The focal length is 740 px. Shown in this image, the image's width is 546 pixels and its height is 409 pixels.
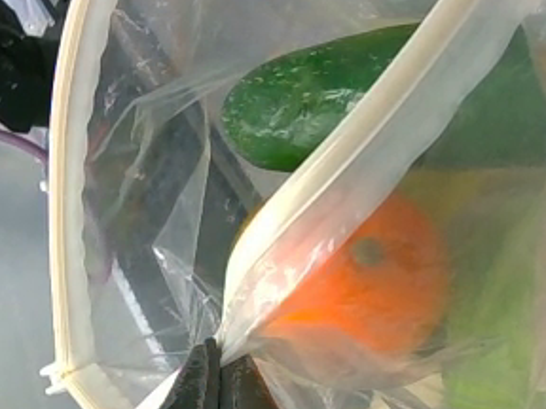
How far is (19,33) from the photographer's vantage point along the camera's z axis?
0.47 metres

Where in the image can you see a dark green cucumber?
(319,99)

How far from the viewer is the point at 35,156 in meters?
0.64

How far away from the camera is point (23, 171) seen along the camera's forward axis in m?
0.65

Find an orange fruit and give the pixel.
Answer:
(361, 279)

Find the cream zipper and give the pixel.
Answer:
[74, 91]

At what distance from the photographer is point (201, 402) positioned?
0.11 m

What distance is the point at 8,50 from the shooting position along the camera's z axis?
459 mm

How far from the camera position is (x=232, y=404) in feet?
0.36
